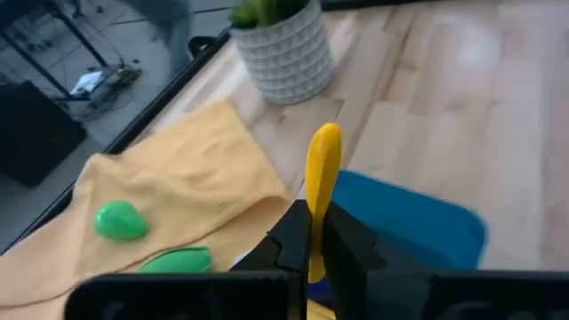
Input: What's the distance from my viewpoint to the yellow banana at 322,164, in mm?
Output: about 89 millimeters
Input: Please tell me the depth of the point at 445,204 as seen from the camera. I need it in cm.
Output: about 20.4 centimeters
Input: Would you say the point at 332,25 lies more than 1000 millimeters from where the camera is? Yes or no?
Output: no
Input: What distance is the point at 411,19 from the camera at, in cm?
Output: about 50.1 centimeters
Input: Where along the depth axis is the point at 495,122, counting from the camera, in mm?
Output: about 317 millimeters
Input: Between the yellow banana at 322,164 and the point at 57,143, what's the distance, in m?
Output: about 3.064 meters
